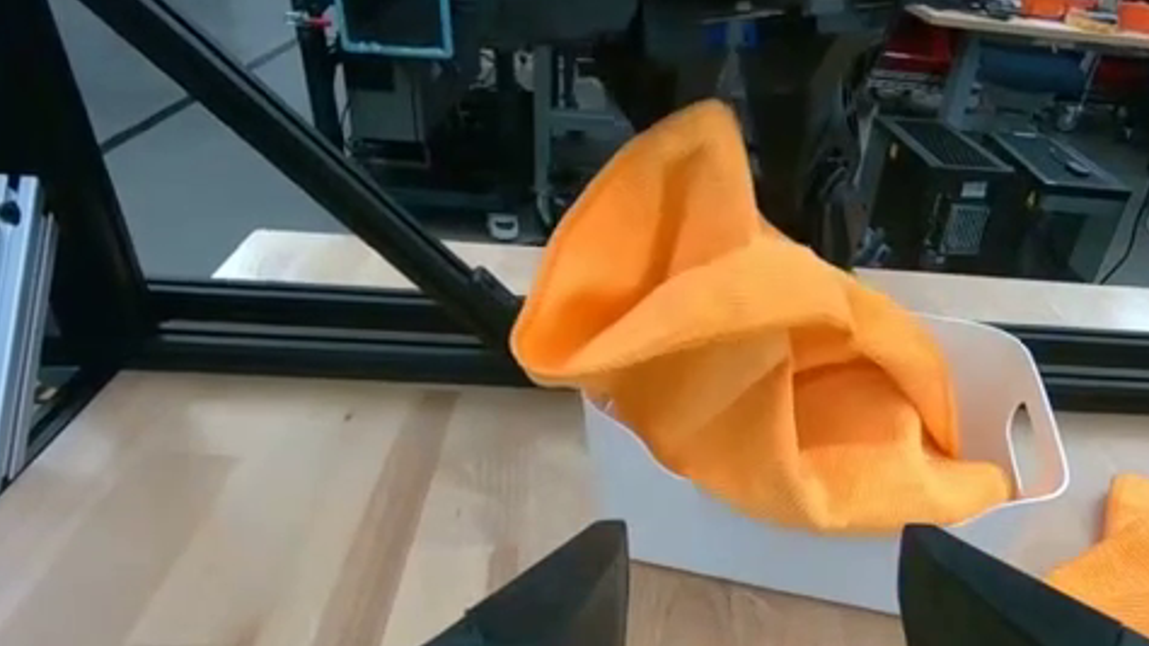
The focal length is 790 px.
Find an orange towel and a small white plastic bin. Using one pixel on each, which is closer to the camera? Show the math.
Orange towel: pixel (770, 373), depth ≈ 27.9 cm
Small white plastic bin: pixel (688, 533), depth ≈ 32.8 cm
Depths: 27.9 < 32.8
Closer to the camera: orange towel
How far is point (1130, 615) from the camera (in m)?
0.299
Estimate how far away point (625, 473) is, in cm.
31.8
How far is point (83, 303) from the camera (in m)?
0.397
